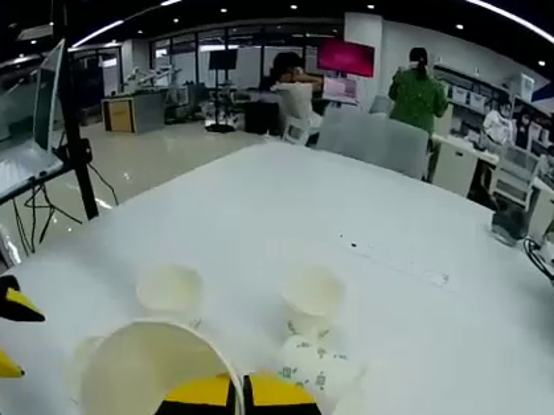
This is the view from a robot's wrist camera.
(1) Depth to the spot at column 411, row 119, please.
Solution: about 203.3 cm
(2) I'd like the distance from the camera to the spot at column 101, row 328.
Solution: about 28.7 cm
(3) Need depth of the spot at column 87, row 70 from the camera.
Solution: about 420.0 cm
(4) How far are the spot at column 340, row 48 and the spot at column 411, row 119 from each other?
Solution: about 102.0 cm
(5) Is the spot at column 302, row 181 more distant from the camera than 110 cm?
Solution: nope
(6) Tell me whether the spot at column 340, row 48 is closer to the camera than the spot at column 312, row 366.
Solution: nope
